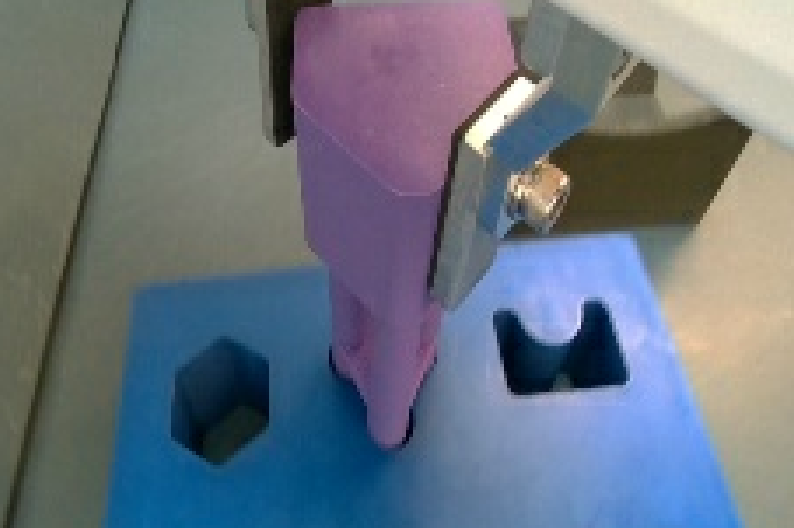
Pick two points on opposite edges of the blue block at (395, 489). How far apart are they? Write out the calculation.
True span ≈ 22.5 cm
Edge pixels: (113, 489), (722, 489)
Span in pixels = 722 − 113 = 609 px
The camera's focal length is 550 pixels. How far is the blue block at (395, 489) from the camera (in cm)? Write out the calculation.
Depth = focal length × true span / span in pixels = 550 × 22.5 / 609 = 20.3 cm
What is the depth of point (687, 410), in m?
0.212
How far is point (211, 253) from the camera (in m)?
0.316
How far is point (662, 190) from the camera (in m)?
0.295
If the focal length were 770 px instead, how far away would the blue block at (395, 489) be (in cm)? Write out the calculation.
Depth = focal length × true span / span in pixels = 770 × 22.5 / 609 = 28.4 cm
